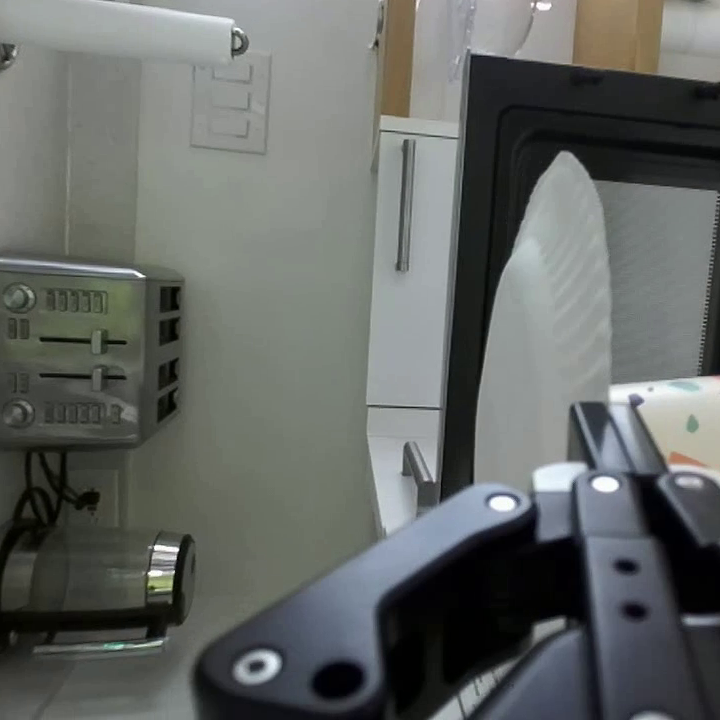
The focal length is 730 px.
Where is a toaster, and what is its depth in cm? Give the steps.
Pixel: (87, 316)
Opposite edges: (86, 261), (86, 447)
Apparent size = 447 − 261 = 186 px
True size ≈ 24.2 cm
Distance = focal length × true size / apparent size = 730 × 24.2 / 186 = 95.0 cm
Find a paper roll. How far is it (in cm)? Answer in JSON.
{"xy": [141, 41], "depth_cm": 92.7}
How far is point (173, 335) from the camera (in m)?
1.12
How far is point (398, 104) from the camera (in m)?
0.98
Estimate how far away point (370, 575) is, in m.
0.10
